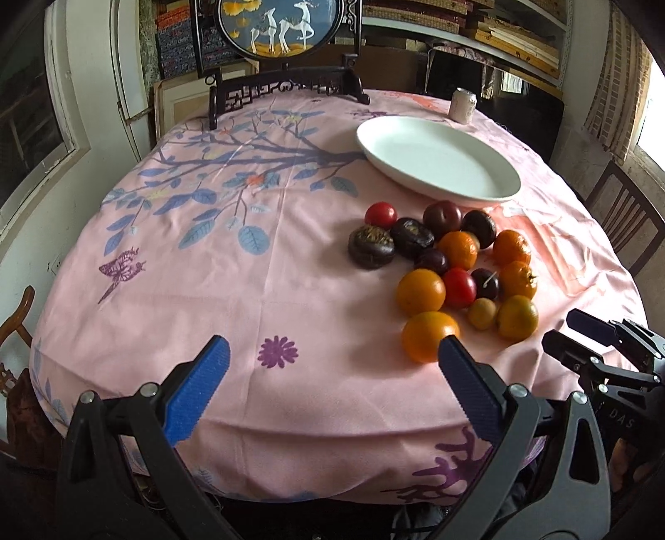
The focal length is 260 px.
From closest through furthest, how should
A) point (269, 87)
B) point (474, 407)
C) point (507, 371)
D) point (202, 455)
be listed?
point (474, 407)
point (202, 455)
point (507, 371)
point (269, 87)

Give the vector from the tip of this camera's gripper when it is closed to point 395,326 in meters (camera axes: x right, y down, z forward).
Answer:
(0.047, 0.012, 0.050)

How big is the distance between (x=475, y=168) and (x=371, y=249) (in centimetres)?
28.7

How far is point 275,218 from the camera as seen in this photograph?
253 mm

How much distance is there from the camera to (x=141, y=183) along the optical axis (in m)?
0.308

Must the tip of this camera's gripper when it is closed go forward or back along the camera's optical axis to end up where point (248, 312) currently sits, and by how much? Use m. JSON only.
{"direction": "forward", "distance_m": 0.053}

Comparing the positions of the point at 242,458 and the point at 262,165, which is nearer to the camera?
the point at 242,458

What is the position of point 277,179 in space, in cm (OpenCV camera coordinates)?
(-6.9, -10.5, 30.1)

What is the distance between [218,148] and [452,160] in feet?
1.282

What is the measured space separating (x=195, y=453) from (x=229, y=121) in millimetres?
580

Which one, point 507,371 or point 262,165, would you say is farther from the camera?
point 262,165

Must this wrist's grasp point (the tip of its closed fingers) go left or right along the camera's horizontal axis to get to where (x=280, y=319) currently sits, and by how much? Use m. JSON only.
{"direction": "left", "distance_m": 0.038}

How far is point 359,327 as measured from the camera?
180mm

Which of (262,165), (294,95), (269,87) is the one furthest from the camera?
(294,95)

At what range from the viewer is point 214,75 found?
41.2 centimetres

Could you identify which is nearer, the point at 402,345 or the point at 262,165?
the point at 402,345

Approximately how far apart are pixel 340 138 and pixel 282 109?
226 mm

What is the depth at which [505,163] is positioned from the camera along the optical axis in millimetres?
326

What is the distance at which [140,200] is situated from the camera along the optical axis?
280 millimetres

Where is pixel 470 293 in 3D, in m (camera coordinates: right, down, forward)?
(0.107, 0.024, 0.177)

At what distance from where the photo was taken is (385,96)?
2.050 feet

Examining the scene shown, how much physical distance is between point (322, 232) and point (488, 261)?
172 mm

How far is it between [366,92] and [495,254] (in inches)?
26.46

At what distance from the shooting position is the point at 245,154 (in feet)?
1.163

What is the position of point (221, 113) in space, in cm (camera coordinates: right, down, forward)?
(-26.4, -35.7, 49.0)

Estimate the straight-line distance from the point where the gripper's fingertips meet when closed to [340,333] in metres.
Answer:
0.049

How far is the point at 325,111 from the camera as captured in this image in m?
0.481
